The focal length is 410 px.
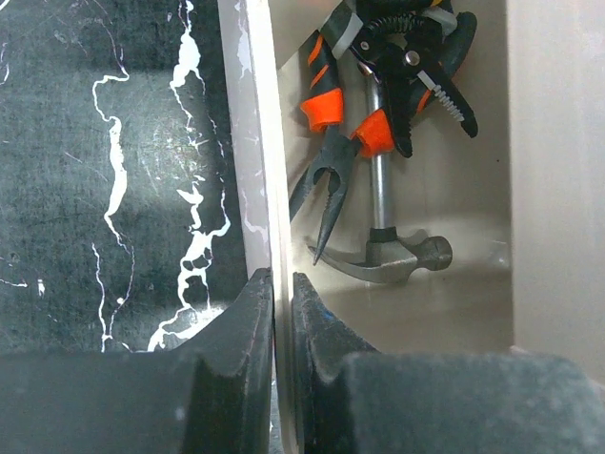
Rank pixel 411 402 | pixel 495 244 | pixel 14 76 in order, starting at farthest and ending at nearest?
1. pixel 495 244
2. pixel 14 76
3. pixel 411 402

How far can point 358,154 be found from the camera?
0.736ft

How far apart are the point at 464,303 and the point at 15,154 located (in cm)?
25.8

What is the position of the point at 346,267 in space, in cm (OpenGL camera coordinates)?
(2.4, -2.3, -23.3)

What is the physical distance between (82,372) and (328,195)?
0.198m

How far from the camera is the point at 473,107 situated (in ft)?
0.752

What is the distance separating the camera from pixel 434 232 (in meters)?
0.243

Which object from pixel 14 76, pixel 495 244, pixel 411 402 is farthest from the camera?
pixel 495 244

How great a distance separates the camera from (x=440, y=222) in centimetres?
24.3

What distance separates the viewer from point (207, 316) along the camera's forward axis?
222 mm

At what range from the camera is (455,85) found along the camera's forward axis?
0.743 ft

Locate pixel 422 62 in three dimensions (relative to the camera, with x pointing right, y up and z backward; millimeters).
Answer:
(60, 82, -206)

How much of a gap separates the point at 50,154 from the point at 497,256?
25.2cm

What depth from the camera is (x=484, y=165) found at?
0.238m

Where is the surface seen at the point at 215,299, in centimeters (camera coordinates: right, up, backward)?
(-4.7, -4.0, -22.3)

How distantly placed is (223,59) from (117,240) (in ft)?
0.352

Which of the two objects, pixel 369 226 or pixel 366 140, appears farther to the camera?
pixel 369 226

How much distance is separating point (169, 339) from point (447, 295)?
165 millimetres

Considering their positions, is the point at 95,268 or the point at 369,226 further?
the point at 369,226

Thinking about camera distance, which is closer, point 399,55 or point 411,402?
point 411,402

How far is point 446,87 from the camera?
0.209m

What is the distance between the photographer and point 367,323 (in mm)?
246

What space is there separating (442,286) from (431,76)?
0.121 m
